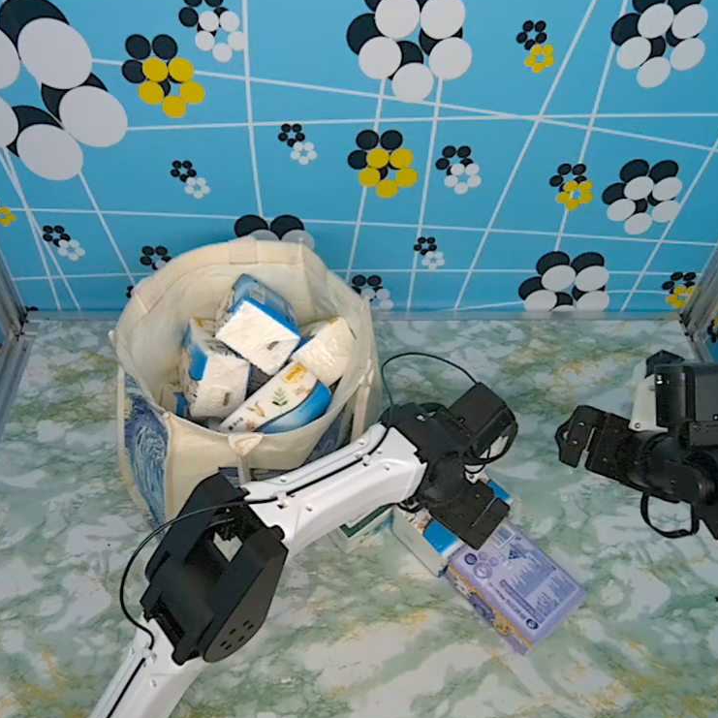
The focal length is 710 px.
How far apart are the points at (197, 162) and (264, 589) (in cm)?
72.0
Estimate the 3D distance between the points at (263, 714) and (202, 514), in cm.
39.0
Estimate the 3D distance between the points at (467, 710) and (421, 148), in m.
0.743
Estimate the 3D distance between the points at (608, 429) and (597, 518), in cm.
29.1
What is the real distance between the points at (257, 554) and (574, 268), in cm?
88.8
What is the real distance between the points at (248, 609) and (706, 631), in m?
0.652
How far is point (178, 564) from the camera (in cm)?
57.0
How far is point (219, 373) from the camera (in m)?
0.893
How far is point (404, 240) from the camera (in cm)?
116.1
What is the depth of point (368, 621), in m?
0.895
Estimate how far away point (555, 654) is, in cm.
86.7
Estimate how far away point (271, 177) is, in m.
1.067
